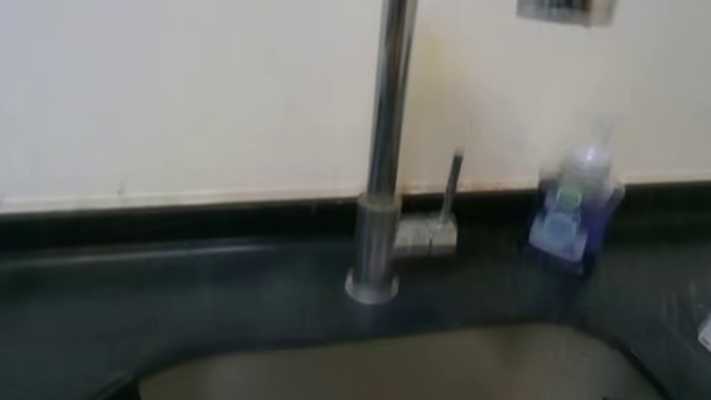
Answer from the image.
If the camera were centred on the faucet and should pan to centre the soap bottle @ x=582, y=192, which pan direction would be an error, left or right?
Left.

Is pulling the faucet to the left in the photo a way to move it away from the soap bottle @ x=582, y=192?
Yes.

